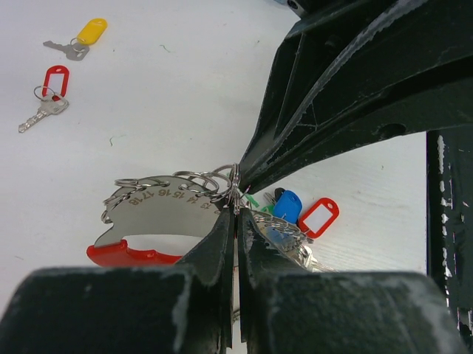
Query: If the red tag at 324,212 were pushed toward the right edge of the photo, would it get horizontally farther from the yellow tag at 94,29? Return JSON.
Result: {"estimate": "yes"}
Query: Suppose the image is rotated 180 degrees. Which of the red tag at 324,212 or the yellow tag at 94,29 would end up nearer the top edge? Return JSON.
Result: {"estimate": "the red tag"}
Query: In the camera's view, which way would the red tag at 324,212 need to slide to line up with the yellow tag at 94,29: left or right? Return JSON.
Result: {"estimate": "left"}
